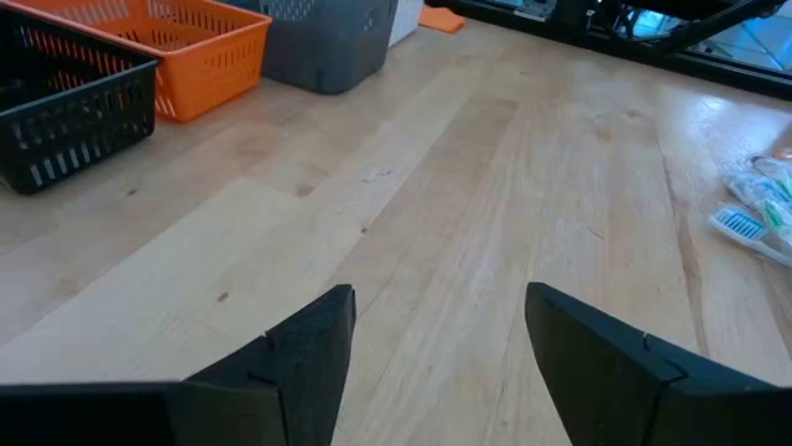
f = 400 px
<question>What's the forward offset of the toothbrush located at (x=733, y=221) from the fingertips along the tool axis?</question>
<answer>16.0cm</answer>
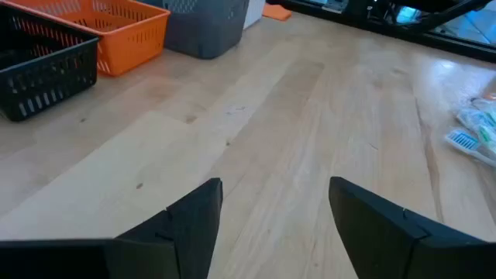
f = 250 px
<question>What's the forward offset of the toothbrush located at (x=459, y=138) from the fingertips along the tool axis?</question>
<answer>16.1cm</answer>
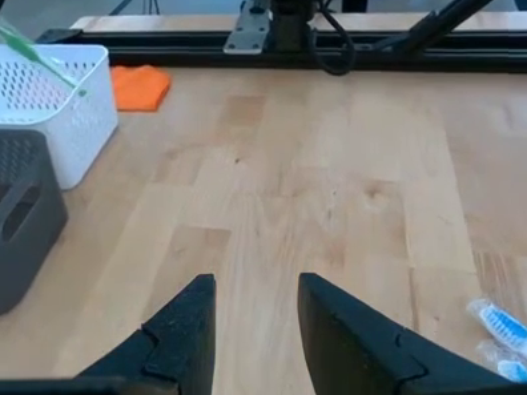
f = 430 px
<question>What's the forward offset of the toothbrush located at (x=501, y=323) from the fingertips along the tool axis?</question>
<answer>12.6cm</answer>
